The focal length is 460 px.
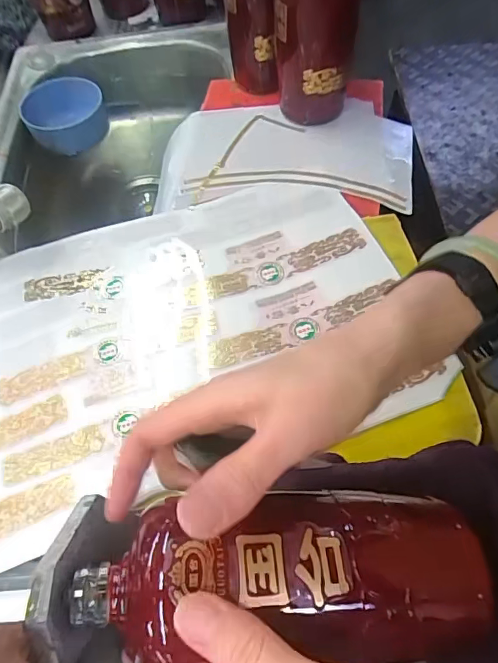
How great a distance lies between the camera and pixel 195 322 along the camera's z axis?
15.59 inches

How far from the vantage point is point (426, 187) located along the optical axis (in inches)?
29.24

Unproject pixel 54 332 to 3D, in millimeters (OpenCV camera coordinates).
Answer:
(-171, 1, 402)

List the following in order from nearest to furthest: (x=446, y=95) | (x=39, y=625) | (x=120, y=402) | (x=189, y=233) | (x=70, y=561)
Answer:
(x=39, y=625) → (x=70, y=561) → (x=120, y=402) → (x=189, y=233) → (x=446, y=95)

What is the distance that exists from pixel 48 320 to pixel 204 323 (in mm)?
142

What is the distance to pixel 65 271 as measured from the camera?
43.6 cm

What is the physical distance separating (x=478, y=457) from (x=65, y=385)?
0.31 m

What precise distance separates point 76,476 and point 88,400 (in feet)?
0.20

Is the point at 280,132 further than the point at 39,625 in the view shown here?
Yes

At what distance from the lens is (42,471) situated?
0.34 metres

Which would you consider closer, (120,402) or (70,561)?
(70,561)

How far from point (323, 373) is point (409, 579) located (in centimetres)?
11.0

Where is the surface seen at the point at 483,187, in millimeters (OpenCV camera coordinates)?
(372, -228, 729)

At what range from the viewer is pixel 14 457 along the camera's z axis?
0.34 meters

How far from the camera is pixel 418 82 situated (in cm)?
89.6

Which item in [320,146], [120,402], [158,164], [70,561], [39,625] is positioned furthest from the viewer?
[158,164]

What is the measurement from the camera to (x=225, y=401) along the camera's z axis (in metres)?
0.22

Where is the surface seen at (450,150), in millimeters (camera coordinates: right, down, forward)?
(344, -309, 783)

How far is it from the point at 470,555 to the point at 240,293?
26.0cm

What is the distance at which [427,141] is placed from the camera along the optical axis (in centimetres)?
80.0

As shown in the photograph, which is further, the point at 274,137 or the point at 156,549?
the point at 274,137

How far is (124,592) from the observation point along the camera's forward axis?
0.21 m

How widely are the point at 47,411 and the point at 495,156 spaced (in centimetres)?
78.8
